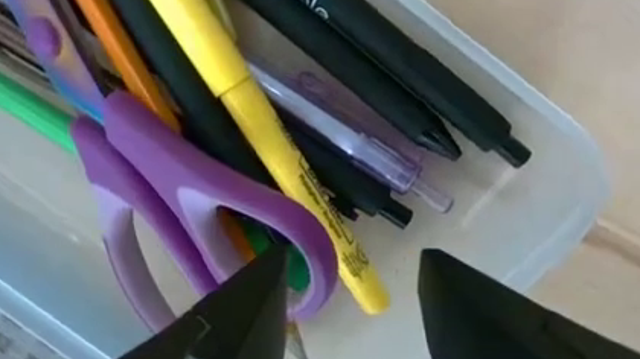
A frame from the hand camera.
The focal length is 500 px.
the orange pencil at column 102, row 19 left-right offset from the jaws (centimeters): 6.0 to the left
the yellow pen at column 229, row 102 sideways distance from gripper (centimeters): 2.9 to the left
the purple-handled scissors at column 174, row 201 L/R of the jaws: left
forward reach from the gripper tips to the green pen at column 0, row 87 (centimeters): 4.7
lateral move to align with the green pen at column 0, row 87 (centimeters): 10.0 to the left
